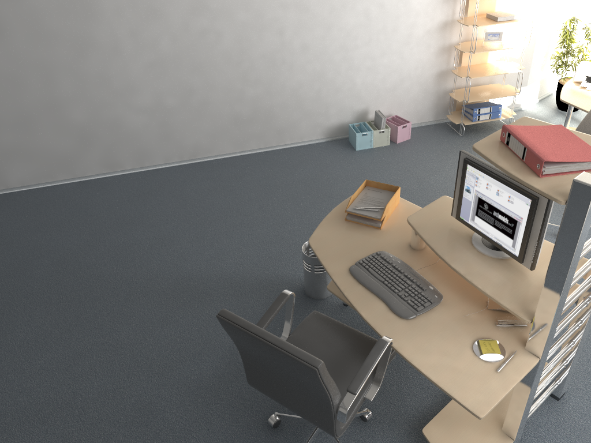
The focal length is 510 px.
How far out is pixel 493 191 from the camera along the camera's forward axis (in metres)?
2.31

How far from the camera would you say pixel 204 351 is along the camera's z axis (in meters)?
3.22

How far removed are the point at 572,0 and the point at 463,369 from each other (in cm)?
521

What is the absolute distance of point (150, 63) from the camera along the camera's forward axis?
4.72m

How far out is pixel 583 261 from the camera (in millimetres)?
2370

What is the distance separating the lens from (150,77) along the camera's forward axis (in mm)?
4784

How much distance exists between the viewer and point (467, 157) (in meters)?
2.40

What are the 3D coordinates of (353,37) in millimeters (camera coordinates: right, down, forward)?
(568, -1799, 5009)

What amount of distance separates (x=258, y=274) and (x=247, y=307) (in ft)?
1.15

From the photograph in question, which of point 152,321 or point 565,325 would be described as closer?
point 565,325

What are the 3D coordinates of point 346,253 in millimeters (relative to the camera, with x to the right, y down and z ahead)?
(274, 174, 2774)

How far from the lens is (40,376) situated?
3.14 metres

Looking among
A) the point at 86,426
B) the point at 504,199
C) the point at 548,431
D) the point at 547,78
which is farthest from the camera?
the point at 547,78

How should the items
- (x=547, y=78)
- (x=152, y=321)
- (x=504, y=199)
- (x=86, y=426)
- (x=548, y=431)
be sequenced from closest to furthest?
(x=504, y=199) → (x=548, y=431) → (x=86, y=426) → (x=152, y=321) → (x=547, y=78)

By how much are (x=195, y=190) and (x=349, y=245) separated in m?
2.43

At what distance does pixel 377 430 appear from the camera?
271cm

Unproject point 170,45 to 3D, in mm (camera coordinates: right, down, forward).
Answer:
(-1140, -1603, 4669)

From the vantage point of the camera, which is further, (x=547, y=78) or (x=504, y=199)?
(x=547, y=78)

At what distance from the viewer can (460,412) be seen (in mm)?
2608

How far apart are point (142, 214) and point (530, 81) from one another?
4457mm

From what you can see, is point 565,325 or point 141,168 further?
point 141,168

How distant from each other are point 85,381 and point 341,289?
1.72 meters

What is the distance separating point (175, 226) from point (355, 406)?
2.61 m
